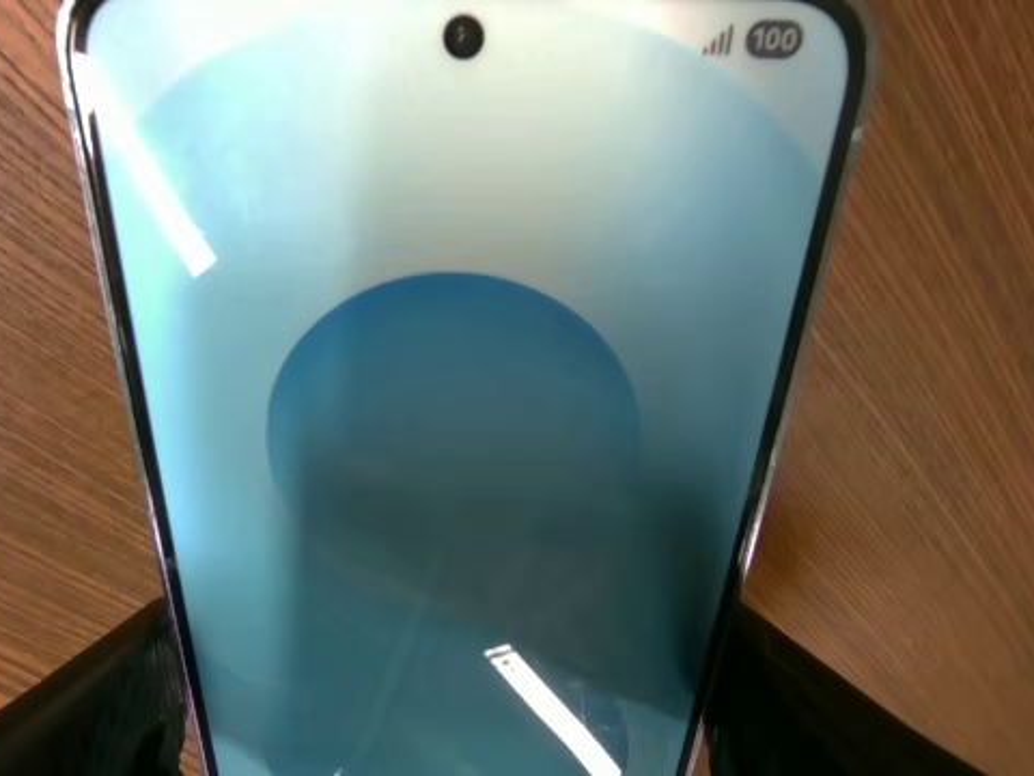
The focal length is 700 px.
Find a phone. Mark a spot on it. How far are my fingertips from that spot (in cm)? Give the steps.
Where the fingertips would meet: at (449, 637), depth ~ 9.5 cm
Phone: at (462, 212), depth ~ 6.6 cm
Ahead = object depth - fingertip depth = 6.6 - 9.5 = -2.9 cm
Right of the fingertips ~ 0.2 cm
Down from the fingertips ~ -5.0 cm
Straight-line distance = sqrt(ahead**2 + right**2 + down**2) = sqrt((-2.9)**2 + 0.2**2 + (-5.0)**2) = 5.8 cm
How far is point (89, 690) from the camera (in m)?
0.067
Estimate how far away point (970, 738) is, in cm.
31.4
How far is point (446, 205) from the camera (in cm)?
6.6
